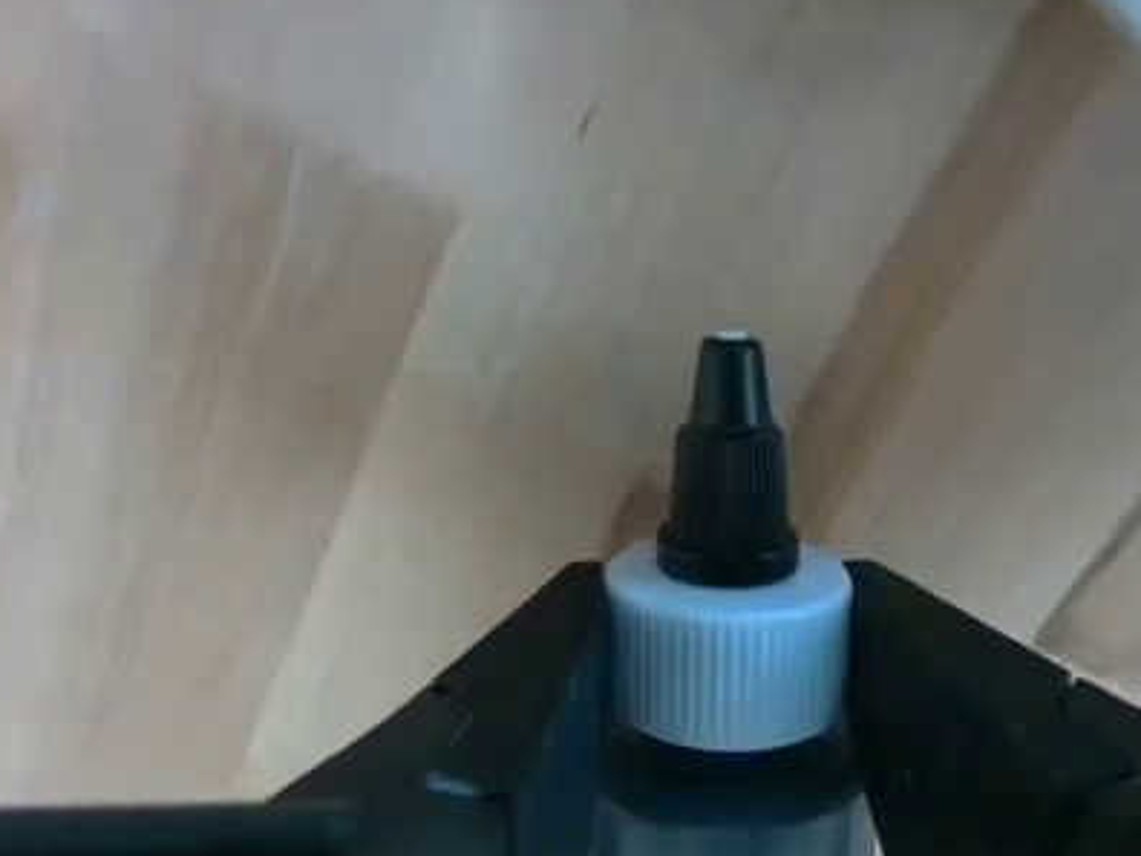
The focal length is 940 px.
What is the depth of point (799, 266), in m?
0.104
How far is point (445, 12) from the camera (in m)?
0.094
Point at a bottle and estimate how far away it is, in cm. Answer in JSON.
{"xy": [736, 834], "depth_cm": 8.7}
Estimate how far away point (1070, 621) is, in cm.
12.2
